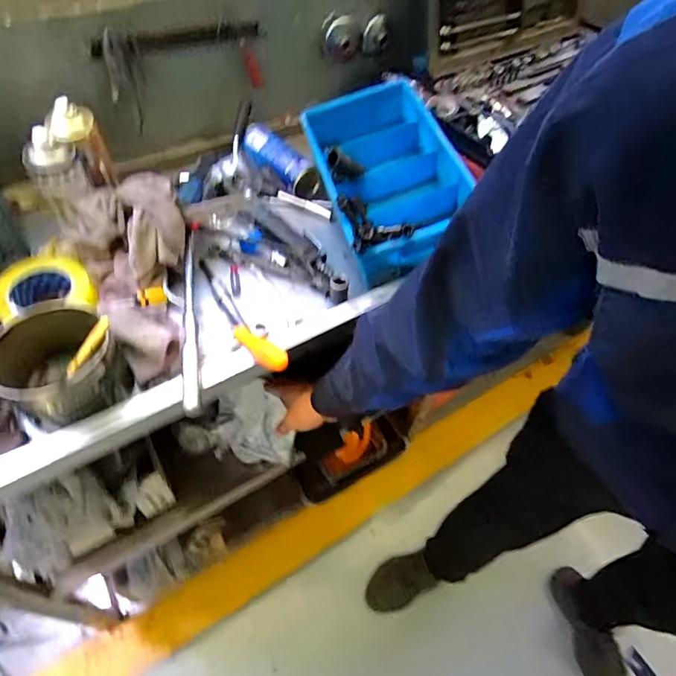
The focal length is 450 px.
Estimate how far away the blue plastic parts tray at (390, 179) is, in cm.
75.2
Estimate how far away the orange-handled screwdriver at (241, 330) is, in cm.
62.8
